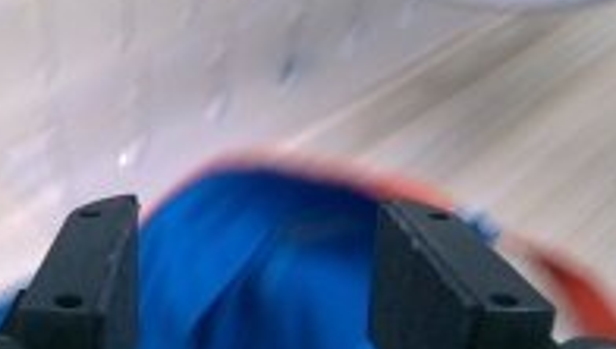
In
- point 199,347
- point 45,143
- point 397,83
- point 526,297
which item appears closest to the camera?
point 526,297

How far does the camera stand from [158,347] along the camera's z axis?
0.181 meters

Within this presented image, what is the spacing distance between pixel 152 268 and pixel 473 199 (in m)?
0.152

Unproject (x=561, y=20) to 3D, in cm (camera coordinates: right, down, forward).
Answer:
(13.4, -8.2, 40.2)

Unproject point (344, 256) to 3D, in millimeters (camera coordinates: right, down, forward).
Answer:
(10, 24, 201)

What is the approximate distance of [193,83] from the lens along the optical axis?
315 millimetres

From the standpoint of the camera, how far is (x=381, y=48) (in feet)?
1.147

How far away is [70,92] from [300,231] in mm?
141

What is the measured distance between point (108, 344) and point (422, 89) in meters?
0.284

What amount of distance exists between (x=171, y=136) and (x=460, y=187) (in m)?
0.124

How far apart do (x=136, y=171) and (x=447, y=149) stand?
0.136 metres

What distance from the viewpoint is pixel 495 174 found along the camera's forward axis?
11.95 inches

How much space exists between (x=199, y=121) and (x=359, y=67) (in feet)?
0.279

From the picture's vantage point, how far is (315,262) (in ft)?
0.652

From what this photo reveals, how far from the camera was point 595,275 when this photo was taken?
10.55 inches

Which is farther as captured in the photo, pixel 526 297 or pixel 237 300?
pixel 237 300

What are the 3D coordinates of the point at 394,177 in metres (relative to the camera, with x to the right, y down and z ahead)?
(0.035, 0.002, 0.297)

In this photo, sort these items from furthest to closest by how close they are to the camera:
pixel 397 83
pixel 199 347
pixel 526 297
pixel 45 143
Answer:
pixel 397 83 → pixel 45 143 → pixel 199 347 → pixel 526 297

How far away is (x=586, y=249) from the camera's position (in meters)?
0.277

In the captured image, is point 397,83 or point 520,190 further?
point 397,83

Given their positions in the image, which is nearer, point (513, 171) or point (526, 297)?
point (526, 297)

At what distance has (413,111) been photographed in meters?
0.330

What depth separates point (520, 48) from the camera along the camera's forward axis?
1.237 feet
